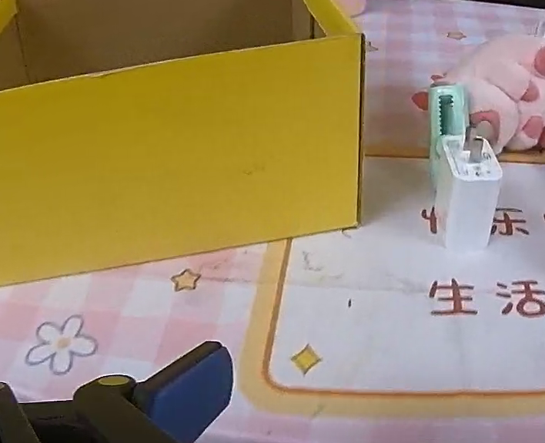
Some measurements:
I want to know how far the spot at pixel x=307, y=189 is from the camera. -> 30.4 centimeters
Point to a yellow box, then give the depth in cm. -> x=136, y=154, 27.3 centimeters
